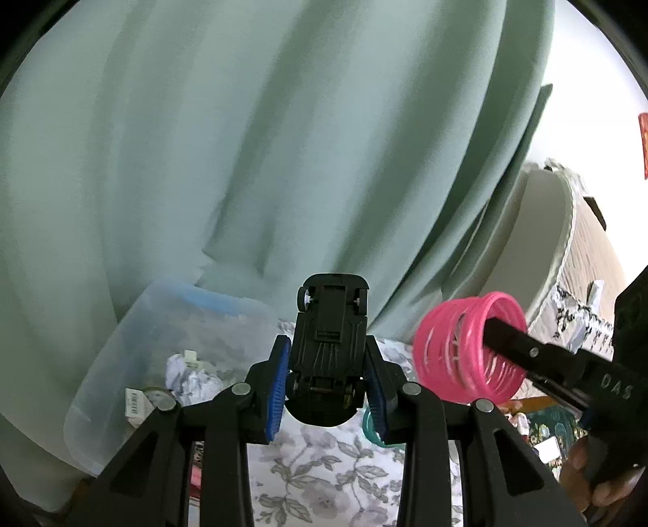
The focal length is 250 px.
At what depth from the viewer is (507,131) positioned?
0.283 meters

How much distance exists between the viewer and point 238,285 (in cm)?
49.9

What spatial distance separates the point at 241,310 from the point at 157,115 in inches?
12.66

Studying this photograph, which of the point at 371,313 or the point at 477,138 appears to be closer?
the point at 477,138

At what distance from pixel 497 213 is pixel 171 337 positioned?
2.059 ft

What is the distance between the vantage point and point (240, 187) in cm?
38.1

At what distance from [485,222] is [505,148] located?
0.150 metres

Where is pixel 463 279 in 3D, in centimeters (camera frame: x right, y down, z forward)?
(26.9, 0.2, 41.7)

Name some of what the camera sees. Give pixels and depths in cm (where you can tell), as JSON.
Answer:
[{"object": "teal ring", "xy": [371, 426]}, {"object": "grey floral bedsheet", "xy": [324, 478], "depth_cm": 29.3}, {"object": "green curtain", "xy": [243, 142], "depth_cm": 35.2}, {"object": "black plastic toy car", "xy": [330, 333], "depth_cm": 11.0}]

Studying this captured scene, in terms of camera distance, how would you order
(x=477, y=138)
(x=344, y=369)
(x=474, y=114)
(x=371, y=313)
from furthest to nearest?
(x=371, y=313) → (x=477, y=138) → (x=474, y=114) → (x=344, y=369)

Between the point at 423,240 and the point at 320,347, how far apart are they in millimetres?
371

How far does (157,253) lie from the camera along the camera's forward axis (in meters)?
0.367

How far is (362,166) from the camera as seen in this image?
385 mm

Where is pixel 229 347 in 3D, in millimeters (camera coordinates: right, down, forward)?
(-183, 136, 458)

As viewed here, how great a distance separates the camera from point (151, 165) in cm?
27.5

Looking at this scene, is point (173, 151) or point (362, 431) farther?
point (362, 431)

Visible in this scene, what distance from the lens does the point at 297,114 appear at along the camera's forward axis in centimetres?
29.5

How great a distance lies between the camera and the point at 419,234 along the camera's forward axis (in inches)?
16.04
